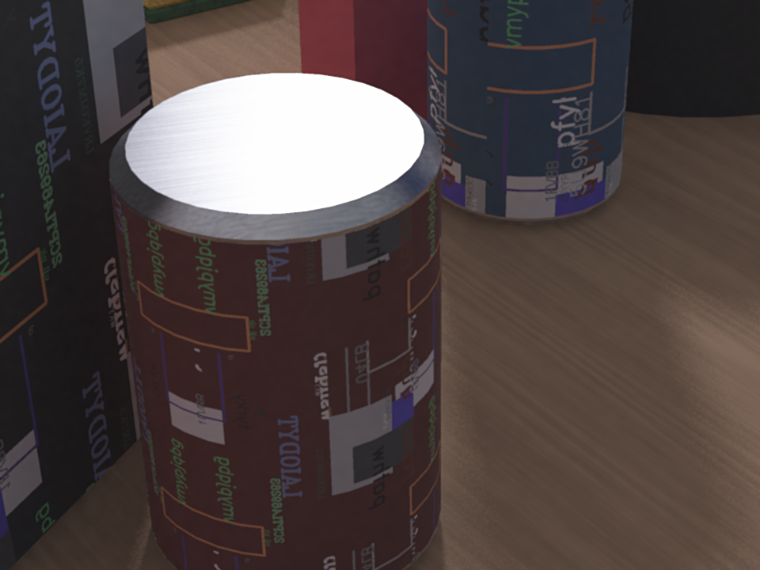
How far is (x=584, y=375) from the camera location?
47.9 cm

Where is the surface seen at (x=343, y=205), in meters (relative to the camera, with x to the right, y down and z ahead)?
(-0.007, -0.016, 0.345)

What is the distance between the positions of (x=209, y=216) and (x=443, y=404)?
14.4cm

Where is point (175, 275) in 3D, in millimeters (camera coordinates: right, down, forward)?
(-43, -2, 352)

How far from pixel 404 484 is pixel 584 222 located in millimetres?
184

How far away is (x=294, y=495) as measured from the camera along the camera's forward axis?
1.237ft

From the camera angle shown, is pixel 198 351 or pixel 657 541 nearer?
pixel 198 351

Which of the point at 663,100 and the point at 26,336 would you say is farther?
the point at 663,100

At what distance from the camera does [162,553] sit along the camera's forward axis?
41.2 cm

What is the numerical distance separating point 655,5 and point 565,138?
90 millimetres

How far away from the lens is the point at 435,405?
396mm

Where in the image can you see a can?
(284, 322)

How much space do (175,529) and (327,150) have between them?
0.332ft

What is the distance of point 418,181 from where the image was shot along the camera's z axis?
14.04 inches

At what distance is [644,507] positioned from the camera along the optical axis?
1.410ft

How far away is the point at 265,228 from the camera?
341 millimetres

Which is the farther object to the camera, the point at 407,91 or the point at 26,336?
the point at 407,91

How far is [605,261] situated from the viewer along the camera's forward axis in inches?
20.88
